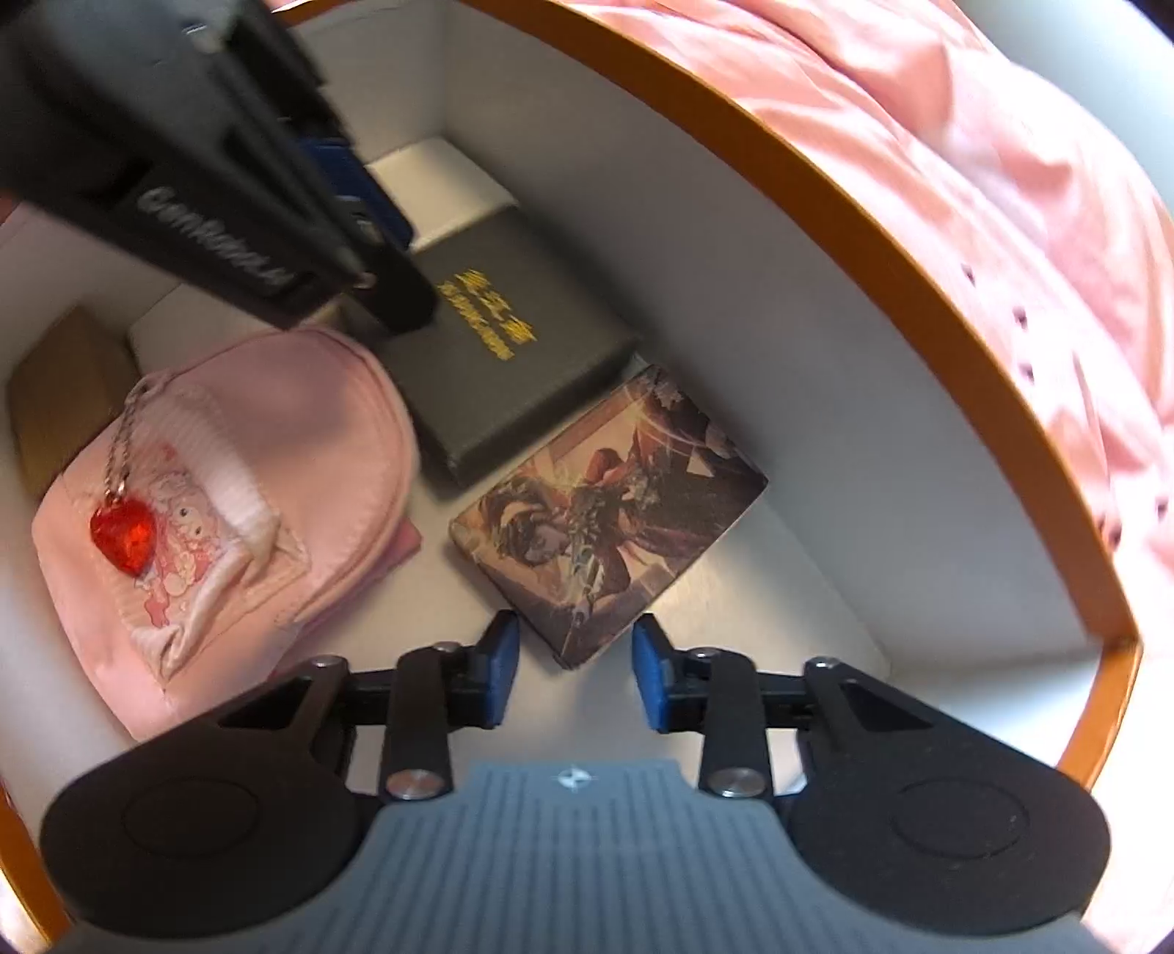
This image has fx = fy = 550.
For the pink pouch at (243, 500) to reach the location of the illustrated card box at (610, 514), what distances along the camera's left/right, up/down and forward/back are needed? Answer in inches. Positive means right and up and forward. [3.6, -0.2, 1.1]
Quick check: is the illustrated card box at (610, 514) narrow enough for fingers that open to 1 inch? no
